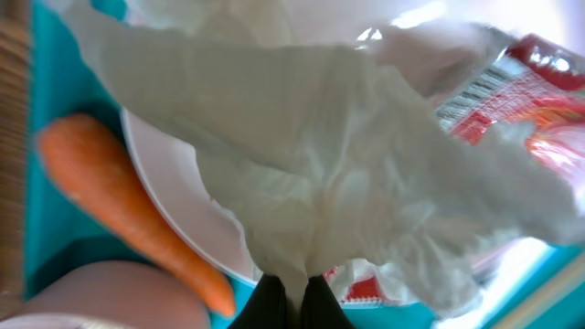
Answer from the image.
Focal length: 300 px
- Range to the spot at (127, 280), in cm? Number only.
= 15.7
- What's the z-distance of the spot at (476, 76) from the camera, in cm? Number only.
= 12.2
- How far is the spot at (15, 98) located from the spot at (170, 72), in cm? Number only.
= 8.0
